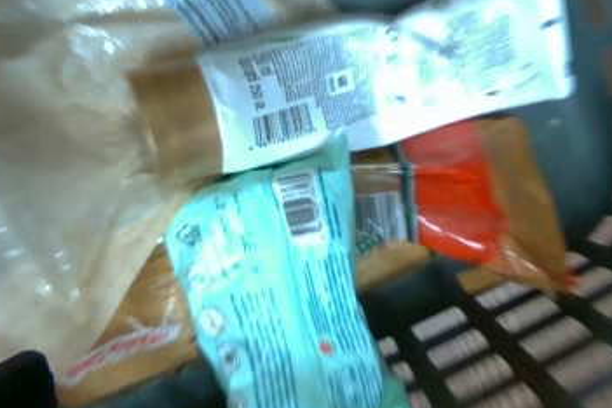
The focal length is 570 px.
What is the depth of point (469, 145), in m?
0.261
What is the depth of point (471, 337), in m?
0.257
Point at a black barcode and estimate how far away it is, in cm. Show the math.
Location: (285, 124)
Edges: (255, 133), (310, 117)
Span in the image = √((310 − 255)² + (133 − 117)²) = 57 px
True span ≈ 2.3 cm
Depth = focal length × true span ÷ span in the image = 570 × 2.3 ÷ 57 = 23.0 cm
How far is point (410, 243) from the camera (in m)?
0.248
